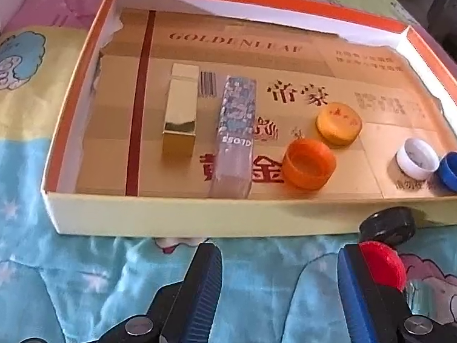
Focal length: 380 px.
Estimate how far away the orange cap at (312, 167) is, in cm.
22.4
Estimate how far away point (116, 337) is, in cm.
7.0
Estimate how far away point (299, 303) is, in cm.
16.6
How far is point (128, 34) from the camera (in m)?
0.265
